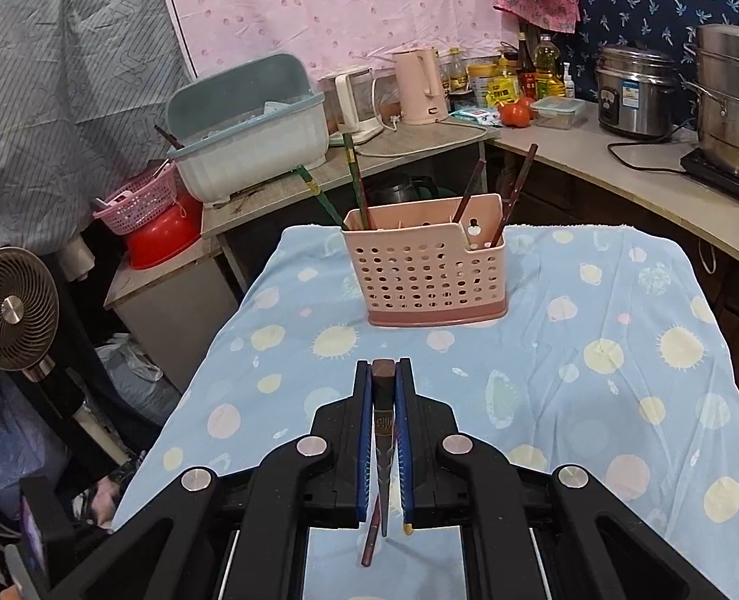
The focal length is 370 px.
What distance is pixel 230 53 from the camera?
2.808 feet

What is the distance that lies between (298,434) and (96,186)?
987 mm

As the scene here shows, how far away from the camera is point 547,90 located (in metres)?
1.017

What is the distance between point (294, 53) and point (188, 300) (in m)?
0.756

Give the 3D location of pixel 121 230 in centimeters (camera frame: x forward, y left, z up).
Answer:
(84.9, 68.1, 18.1)

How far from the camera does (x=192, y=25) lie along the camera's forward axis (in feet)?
2.476

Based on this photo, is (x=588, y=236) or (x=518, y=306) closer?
(x=518, y=306)

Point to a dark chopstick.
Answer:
(382, 418)

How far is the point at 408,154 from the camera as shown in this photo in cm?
84.9

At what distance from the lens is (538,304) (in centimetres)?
45.5

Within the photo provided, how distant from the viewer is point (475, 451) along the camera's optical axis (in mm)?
70

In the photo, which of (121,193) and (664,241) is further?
(121,193)

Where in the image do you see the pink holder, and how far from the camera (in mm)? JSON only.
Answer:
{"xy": [430, 262], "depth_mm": 419}

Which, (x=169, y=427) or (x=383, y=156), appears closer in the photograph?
(x=169, y=427)

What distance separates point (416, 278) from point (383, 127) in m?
0.825

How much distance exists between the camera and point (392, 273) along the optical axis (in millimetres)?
444

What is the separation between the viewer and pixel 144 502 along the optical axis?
34.0 cm

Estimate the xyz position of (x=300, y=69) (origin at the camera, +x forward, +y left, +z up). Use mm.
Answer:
(848, 191, 611)

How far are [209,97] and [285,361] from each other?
2.571 feet
